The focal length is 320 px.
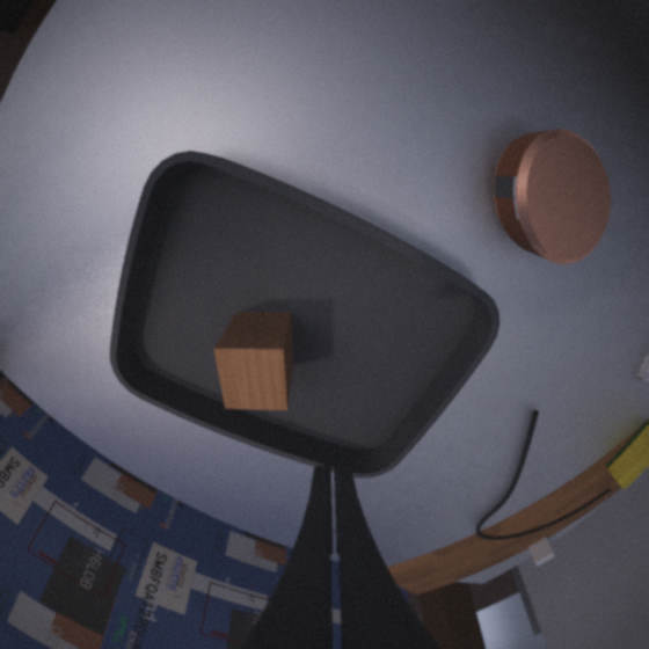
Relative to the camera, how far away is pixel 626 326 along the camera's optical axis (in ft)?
0.703

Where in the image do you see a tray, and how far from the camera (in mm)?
[337, 296], 198 mm

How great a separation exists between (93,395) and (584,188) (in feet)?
1.352

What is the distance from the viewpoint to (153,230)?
17.0cm

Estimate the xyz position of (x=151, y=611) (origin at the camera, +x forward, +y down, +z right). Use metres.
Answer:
(0.287, 0.427, -0.258)

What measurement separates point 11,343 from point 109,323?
157 mm

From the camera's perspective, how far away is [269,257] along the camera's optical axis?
0.187m

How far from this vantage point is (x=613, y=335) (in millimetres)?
218

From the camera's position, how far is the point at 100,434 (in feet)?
0.841

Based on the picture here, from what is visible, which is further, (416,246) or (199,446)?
(199,446)

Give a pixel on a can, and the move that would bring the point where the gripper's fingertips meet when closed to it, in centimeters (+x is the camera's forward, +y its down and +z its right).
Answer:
(553,195), offset (3.9, -12.2, 12.8)

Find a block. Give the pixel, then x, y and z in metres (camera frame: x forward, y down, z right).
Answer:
(256, 361), at (0.160, 0.019, -0.035)

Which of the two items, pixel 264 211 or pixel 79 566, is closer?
pixel 264 211

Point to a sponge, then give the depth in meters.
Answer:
(631, 458), 0.274 meters

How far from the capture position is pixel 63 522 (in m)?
0.302

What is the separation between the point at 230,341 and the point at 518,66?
10.05 inches

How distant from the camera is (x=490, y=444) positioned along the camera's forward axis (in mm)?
264

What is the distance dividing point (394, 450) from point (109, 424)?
0.864 ft

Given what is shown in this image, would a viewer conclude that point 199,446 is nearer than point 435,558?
Yes

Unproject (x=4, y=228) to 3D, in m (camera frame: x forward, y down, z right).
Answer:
(0.168, -0.083, -0.278)

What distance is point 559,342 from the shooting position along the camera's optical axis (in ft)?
0.719
